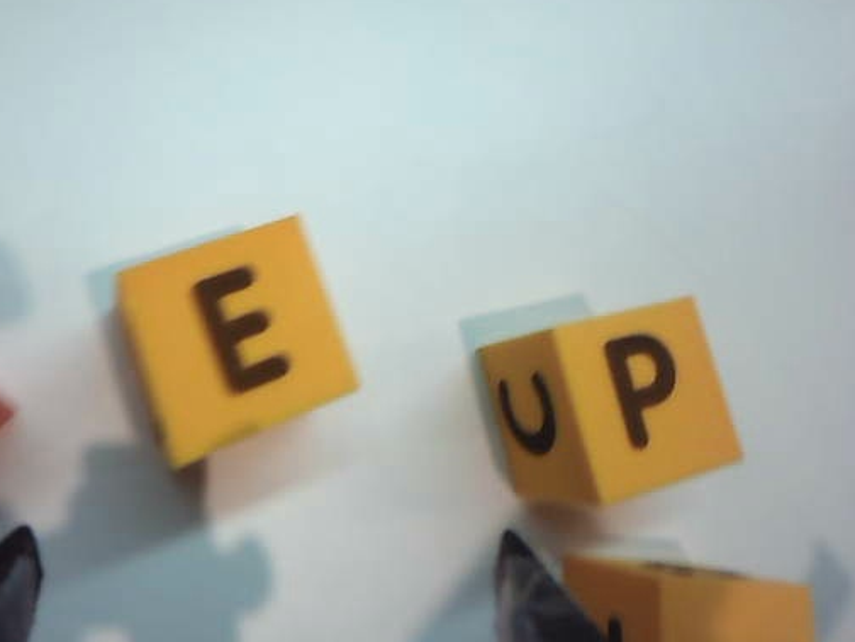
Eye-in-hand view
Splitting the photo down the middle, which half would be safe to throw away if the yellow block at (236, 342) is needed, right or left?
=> right
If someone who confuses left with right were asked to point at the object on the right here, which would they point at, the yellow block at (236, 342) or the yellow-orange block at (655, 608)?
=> the yellow block
